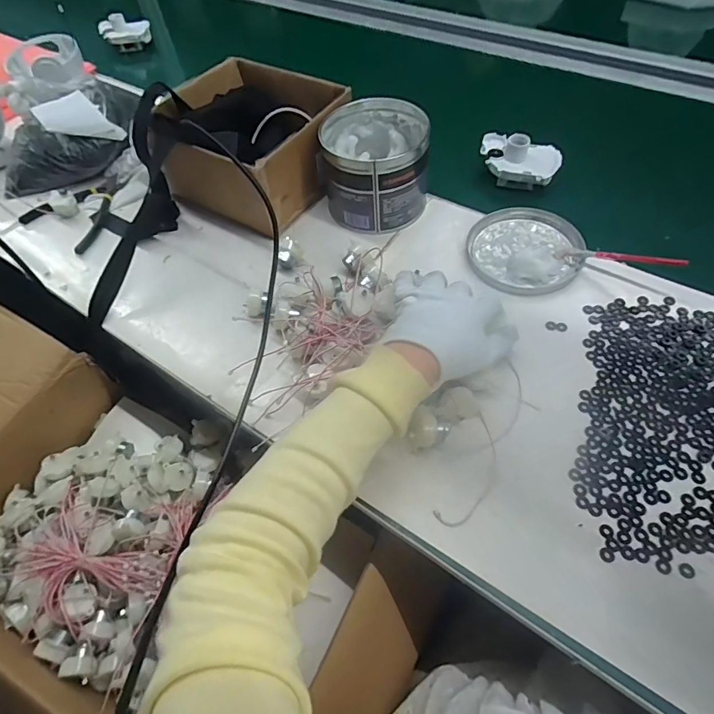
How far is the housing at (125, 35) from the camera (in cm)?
89.0
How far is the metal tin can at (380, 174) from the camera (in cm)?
56.0
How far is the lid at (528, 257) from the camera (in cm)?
53.0
